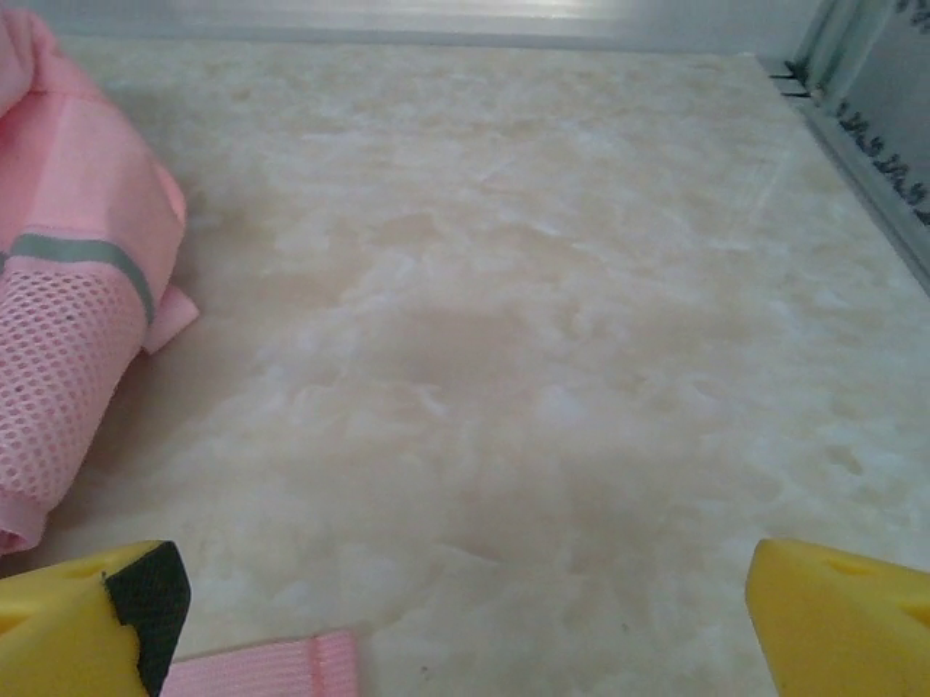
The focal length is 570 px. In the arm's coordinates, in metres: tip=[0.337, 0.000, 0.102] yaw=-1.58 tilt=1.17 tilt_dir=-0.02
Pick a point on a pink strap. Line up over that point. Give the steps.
Pink strap: at (317, 667)
Spot straight below the gripper: (461, 688)
Gap right in the picture: about -0.042 m
Gap up in the picture: about 0.005 m
Picture right, in the arm's axes = (cos(yaw), sin(yaw)) = (cos(-1.58), sin(-1.58)) = (-0.009, -1.000)
Picture up, in the arm's axes = (-sin(yaw), cos(yaw)) = (1.000, -0.009)
Move = gap right * picture right + gap up * picture up = -0.042 * (-0.009, -1.000) + 0.005 * (1.000, -0.009) = (0.005, 0.042) m
Target = tip + move = (0.337, 0.000) + (0.005, 0.042) = (0.342, 0.042) m
Distance to move = sqrt(0.005^2 + 0.042^2) = 0.042 m
Lined up already (within 0.02 m)? 0.042 >= 0.02, so no
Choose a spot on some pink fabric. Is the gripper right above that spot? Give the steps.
Pink fabric: at (92, 211)
Spot straight below the gripper: (461, 688)
Gap right in the picture: about -0.126 m
Gap up in the picture: about 0.128 m
Picture right, in the arm's axes = (cos(yaw), sin(yaw)) = (cos(-1.58), sin(-1.58)) = (-0.009, -1.000)
Picture up, in the arm's axes = (-sin(yaw), cos(yaw)) = (1.000, -0.009)
Move = gap right * picture right + gap up * picture up = -0.126 * (-0.009, -1.000) + 0.128 * (1.000, -0.009) = (0.129, 0.125) m
Target = tip + move = (0.337, 0.000) + (0.129, 0.125) = (0.466, 0.125) m
Distance to move = sqrt(0.129^2 + 0.125^2) = 0.180 m
Lined up (within 0.02 m)? 0.180 >= 0.02, so no
